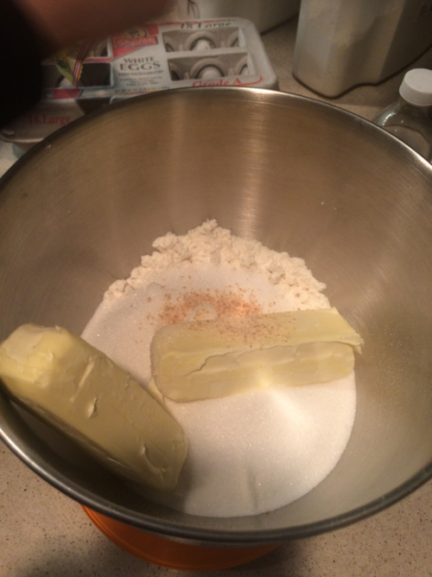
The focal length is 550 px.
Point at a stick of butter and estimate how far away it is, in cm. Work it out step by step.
Position in the image: (250, 352)
Endpoints: (152, 364), (361, 340)
Span in pixels = sqrt((361 - 152)^2 + (364 - 340)^2) = 210 px
Actual span ≈ 11.6 cm
Depth = focal length * actual span / span in pixels = 550 * 11.6 / 210 = 30.4 cm
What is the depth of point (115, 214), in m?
0.334
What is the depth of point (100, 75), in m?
0.380
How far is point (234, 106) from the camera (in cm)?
31.6
